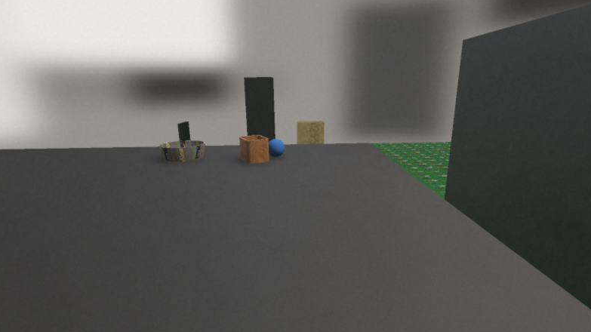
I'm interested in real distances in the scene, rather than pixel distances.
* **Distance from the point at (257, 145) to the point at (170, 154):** 209 mm
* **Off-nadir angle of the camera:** 76 degrees
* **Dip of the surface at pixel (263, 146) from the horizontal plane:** 90 degrees
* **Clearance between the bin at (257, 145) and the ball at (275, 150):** 11 mm
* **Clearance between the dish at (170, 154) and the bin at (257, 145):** 92 mm
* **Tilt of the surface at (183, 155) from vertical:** 13 degrees
